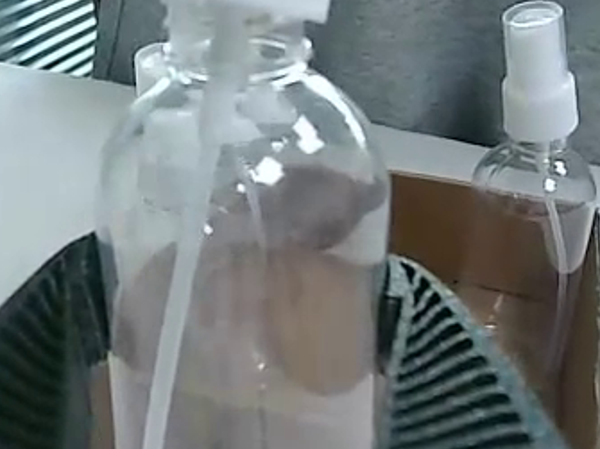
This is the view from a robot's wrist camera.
[request] does the spot at (13, 242) sit further than 260 millimetres away from the lens
A. Yes
B. No
[reply] A
[request] Taking depth into account, what's the distance between the spot at (402, 204) and the spot at (248, 126)?
A. 123 millimetres
B. 256 millimetres
[reply] B
[request] Let me know the depth of the spot at (402, 204).
A. 769 millimetres
B. 357 millimetres
[reply] B
[request] Tell me if the spot at (205, 190) is beyond 200 millimetres from the camera.
A. No
B. Yes
[reply] A
[request] Tell me how far into the scene the spot at (479, 351) sits, measured from the camera.
A. 107 millimetres
B. 58 millimetres
[reply] A
